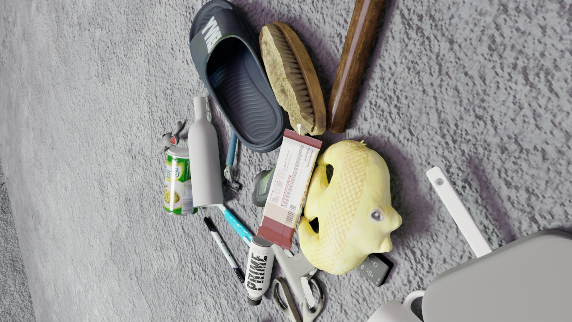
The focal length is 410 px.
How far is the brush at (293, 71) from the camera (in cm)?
54.8
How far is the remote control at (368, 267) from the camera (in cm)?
54.4
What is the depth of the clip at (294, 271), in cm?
59.3
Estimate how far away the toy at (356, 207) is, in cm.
50.0
